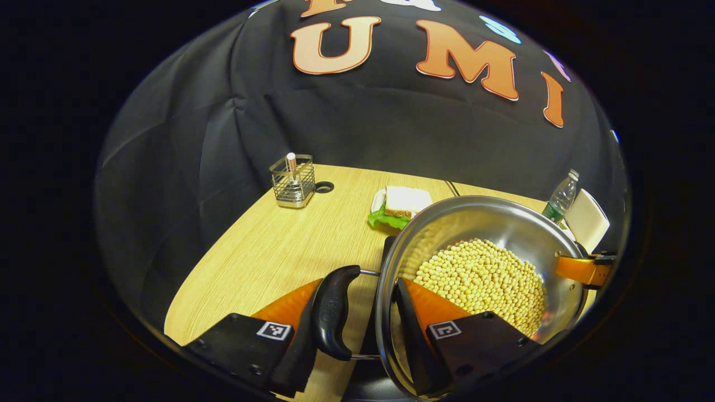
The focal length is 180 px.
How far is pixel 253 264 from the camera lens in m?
0.255

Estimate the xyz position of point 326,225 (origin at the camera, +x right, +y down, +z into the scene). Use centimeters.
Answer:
(-6.1, 5.3, 34.5)

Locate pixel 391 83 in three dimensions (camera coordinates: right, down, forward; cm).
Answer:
(8.7, -34.4, 34.8)

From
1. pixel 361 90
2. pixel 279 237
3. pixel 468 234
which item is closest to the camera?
pixel 468 234

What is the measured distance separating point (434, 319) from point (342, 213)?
1.036 ft

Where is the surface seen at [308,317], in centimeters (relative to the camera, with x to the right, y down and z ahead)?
(-2.9, 7.8, 8.1)

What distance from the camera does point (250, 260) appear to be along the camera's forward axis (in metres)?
0.260

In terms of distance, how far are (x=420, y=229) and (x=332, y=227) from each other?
0.697 ft

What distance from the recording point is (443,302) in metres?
0.090

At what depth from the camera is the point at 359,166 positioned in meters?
0.545

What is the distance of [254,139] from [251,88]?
0.232 m

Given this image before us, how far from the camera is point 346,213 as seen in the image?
0.377m

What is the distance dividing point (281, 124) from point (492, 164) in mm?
706

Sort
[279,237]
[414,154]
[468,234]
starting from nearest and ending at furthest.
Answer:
[468,234], [279,237], [414,154]

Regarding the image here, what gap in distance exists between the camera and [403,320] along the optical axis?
0.271 feet

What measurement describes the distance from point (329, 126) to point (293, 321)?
520mm

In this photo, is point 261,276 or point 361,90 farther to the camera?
point 361,90

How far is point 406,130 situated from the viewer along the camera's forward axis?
436 millimetres

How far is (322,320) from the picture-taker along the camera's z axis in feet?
0.263

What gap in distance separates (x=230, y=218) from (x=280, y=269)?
0.517 meters

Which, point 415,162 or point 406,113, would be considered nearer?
point 406,113

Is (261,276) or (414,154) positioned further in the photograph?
(414,154)

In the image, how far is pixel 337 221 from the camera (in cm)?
35.4
